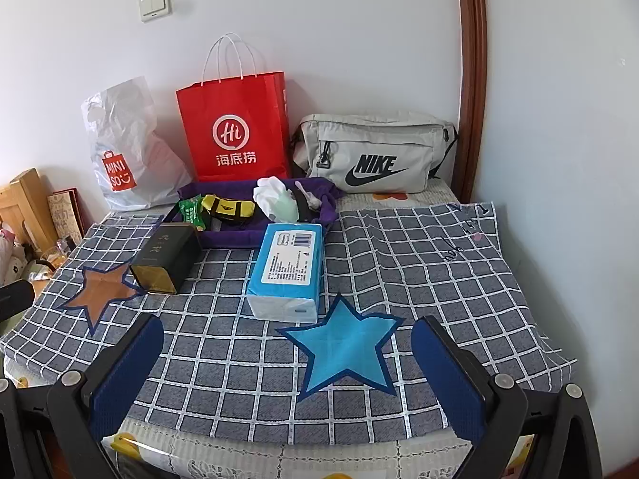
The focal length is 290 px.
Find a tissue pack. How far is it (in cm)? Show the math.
Location: (282, 287)
Opposite edges: (253, 269), (320, 274)
Size in the image = sqrt((320 - 253)^2 + (274 - 269)^2) = 67 px
Real size ≈ 9.1 cm
Distance = focal length * real size / size in the image = 290 * 9.1 / 67 = 39.4 cm
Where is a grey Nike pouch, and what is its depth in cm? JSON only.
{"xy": [375, 152], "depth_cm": 60.5}
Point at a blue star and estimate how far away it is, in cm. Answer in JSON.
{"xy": [346, 343], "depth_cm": 34.8}
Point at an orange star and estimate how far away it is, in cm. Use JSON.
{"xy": [103, 287], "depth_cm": 46.4}
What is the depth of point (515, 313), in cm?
32.8
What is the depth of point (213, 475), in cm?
22.5
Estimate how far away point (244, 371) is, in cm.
33.2
